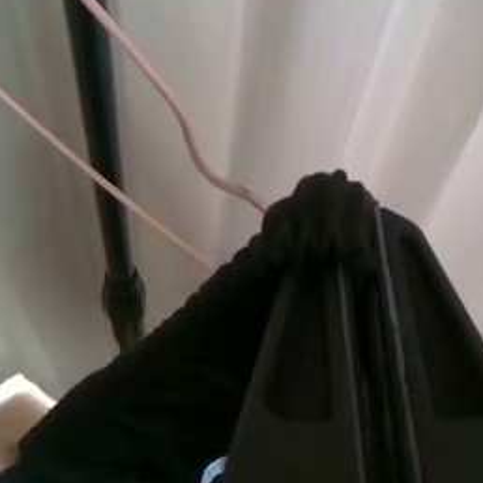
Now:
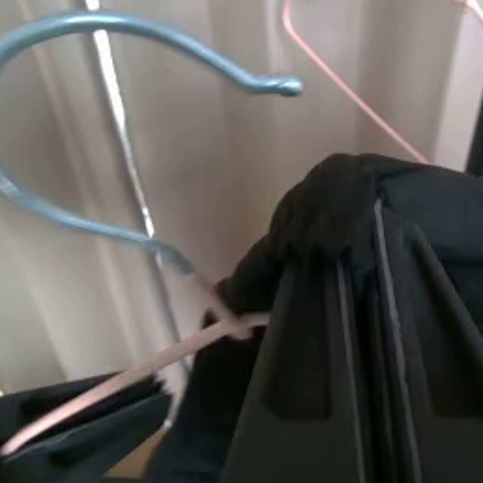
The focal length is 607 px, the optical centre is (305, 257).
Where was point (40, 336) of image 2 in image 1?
out of view
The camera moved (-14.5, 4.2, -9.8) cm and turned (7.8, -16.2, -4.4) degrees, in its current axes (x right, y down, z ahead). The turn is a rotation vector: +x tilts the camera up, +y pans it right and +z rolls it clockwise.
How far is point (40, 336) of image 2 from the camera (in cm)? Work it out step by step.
Match in image 1: out of view, so can't triangulate
Depth ≈ 112.7 cm
